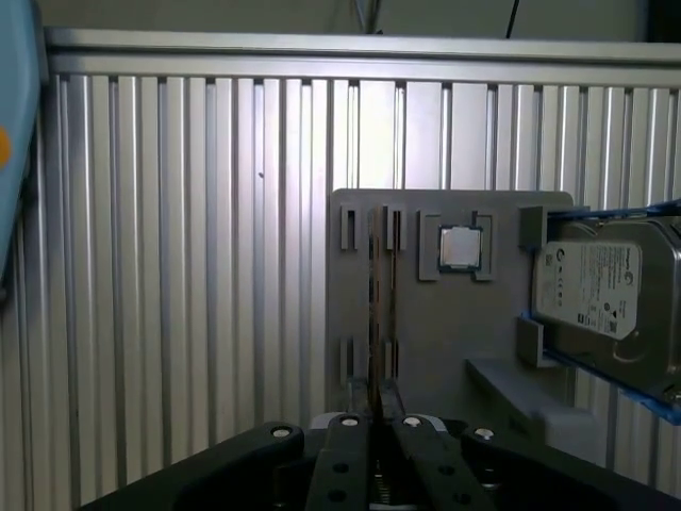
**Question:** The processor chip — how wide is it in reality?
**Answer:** 1.4 inches.

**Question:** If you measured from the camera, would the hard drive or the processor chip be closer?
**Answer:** The hard drive.

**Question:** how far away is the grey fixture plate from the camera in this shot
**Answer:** 14.0 inches.

